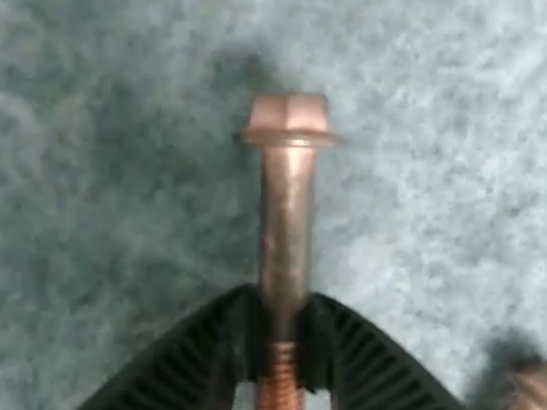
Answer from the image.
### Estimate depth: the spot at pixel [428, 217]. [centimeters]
Approx. 14.0 centimeters

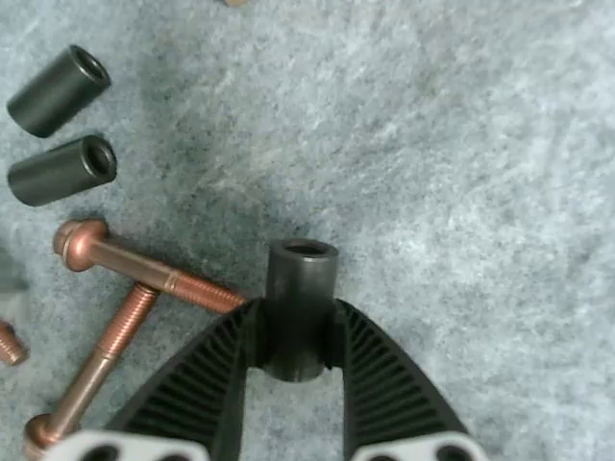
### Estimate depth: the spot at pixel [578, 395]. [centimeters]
Approx. 12.4 centimeters

